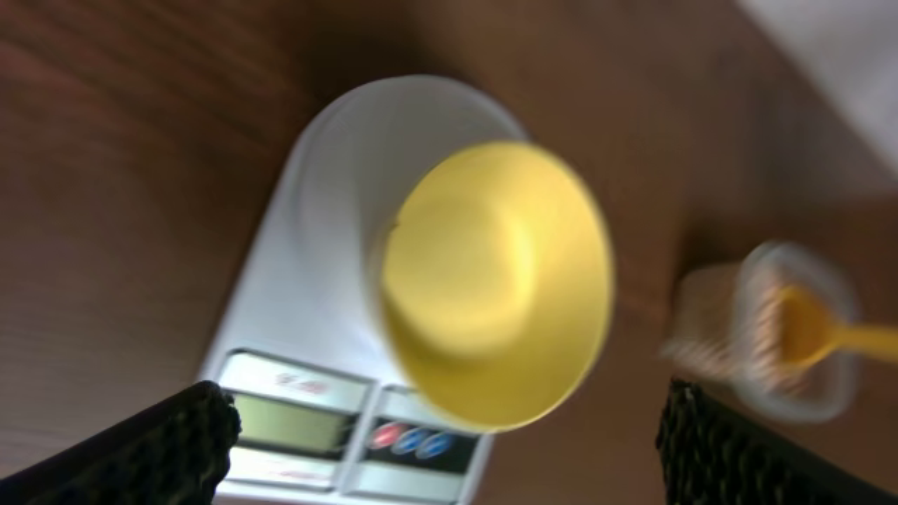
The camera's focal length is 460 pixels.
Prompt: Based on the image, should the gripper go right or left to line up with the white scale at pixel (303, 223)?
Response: Left

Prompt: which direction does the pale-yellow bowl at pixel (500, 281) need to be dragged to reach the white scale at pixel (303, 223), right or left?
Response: Left

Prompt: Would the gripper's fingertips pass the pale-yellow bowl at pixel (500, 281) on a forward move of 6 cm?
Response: No

